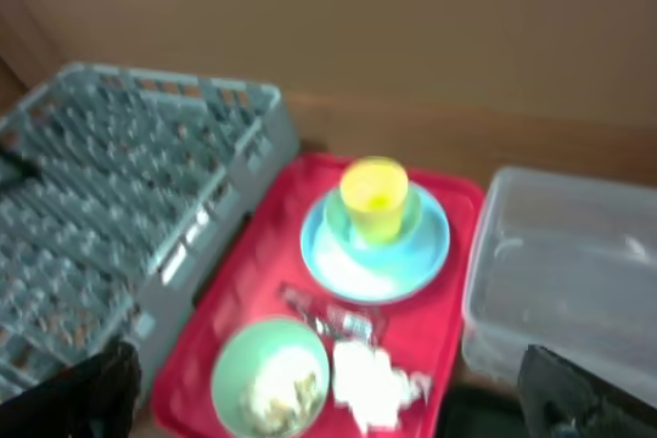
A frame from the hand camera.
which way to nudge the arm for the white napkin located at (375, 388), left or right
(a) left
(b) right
(b)
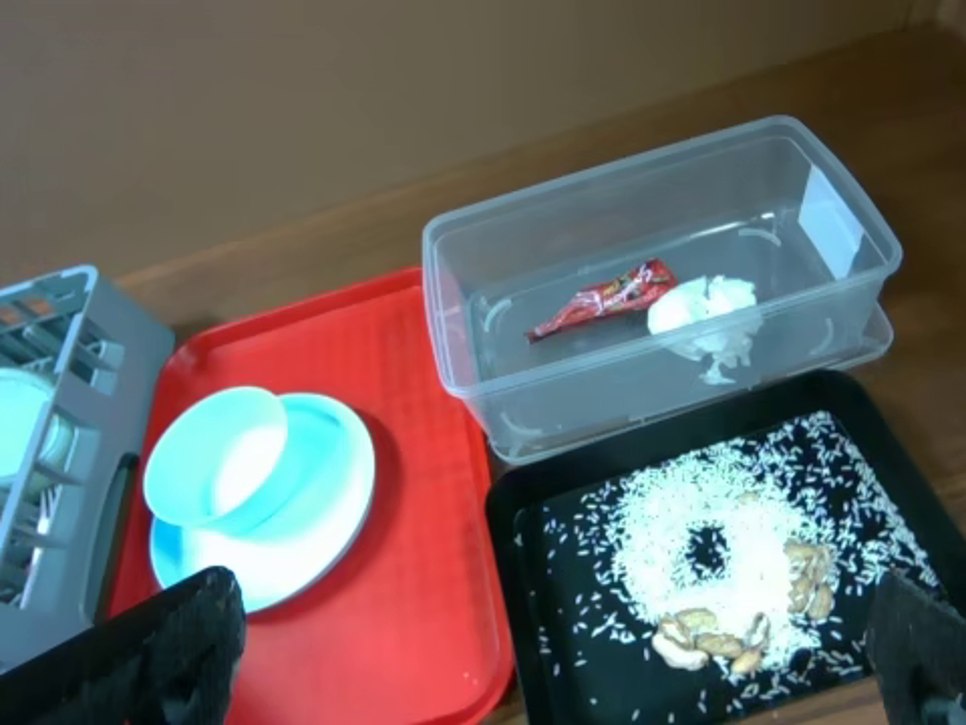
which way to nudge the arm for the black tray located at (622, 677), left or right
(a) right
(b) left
(a)
